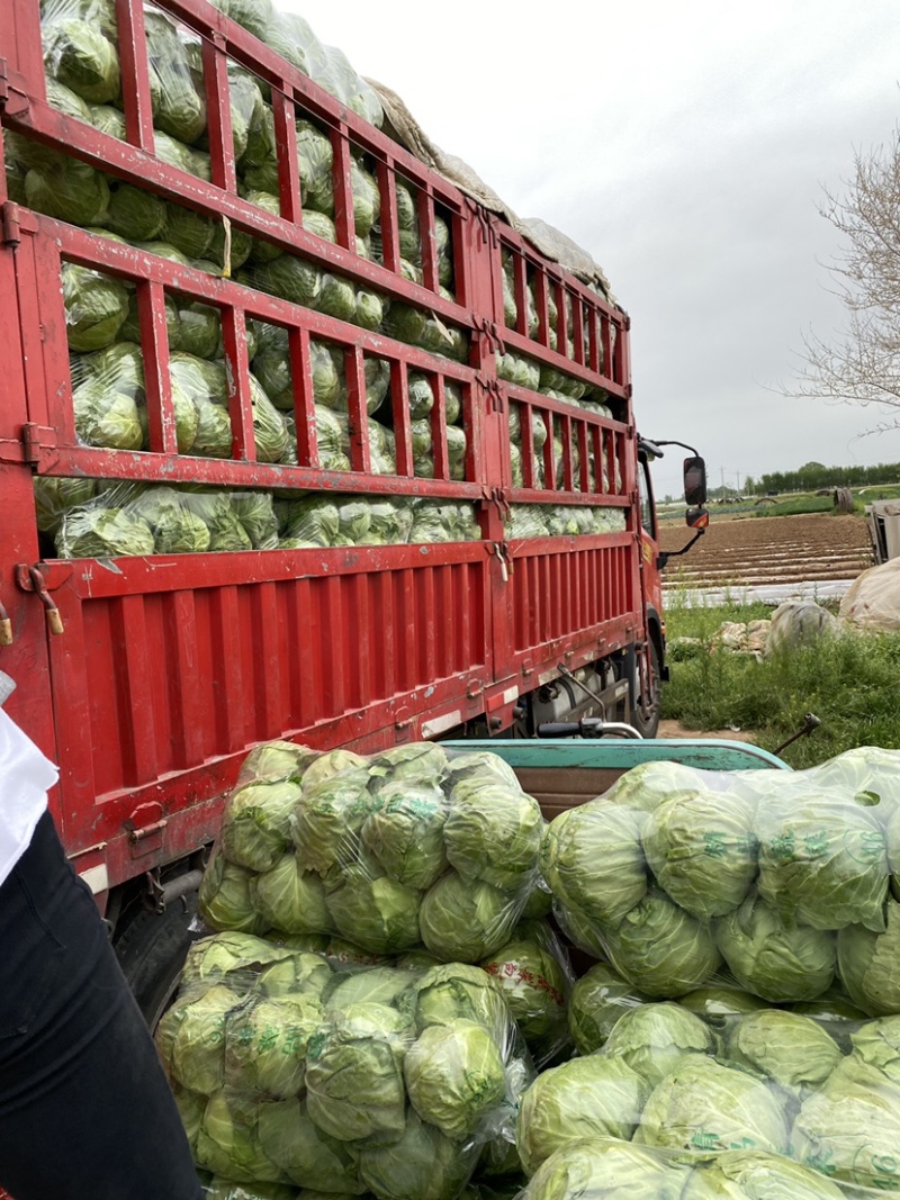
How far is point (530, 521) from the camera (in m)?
5.04
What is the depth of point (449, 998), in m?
1.64
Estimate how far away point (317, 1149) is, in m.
1.62
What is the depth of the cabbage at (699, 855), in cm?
153.7
